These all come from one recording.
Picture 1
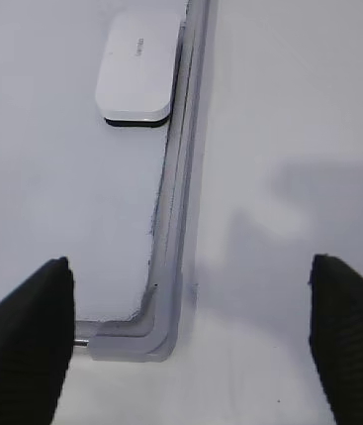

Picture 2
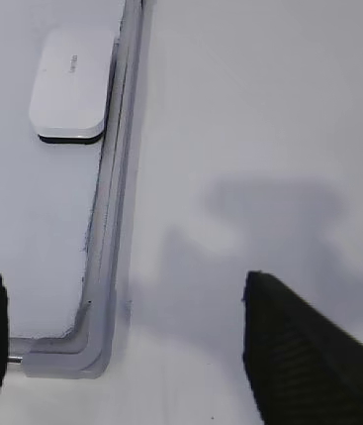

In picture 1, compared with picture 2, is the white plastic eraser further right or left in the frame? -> right
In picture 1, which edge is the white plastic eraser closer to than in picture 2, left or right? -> right
